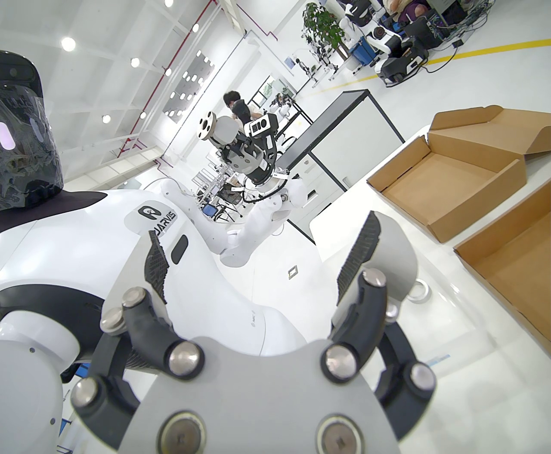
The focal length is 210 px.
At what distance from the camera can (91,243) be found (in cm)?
26.8

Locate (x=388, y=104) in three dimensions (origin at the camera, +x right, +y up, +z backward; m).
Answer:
(1.750, 1.640, -2.736)

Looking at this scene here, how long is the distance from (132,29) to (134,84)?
3.673ft

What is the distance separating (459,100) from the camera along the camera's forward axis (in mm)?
1695

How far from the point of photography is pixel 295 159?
1069 mm

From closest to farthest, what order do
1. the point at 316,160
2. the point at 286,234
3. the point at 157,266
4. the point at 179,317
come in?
the point at 157,266 → the point at 179,317 → the point at 316,160 → the point at 286,234

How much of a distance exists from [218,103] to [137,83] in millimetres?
1788

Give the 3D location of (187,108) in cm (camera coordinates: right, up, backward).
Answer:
(-201.3, 296.6, -537.0)

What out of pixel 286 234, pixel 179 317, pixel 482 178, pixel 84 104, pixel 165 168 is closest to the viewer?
pixel 179 317

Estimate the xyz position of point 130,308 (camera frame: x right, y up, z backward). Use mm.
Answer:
(-45, -29, -69)

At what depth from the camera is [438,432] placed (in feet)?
0.864

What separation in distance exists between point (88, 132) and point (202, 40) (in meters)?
3.299

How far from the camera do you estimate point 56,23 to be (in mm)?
2510

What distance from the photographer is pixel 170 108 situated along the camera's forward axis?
5365 millimetres

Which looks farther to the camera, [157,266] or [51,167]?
[51,167]

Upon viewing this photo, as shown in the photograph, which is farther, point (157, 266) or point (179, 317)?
point (179, 317)

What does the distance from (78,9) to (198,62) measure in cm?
260.0

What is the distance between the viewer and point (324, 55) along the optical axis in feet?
12.930

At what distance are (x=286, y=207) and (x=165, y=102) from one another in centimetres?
616.6

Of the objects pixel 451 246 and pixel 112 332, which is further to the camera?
pixel 451 246

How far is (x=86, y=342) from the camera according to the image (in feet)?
0.836

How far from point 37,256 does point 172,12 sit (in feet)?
18.803

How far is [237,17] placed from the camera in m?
4.036
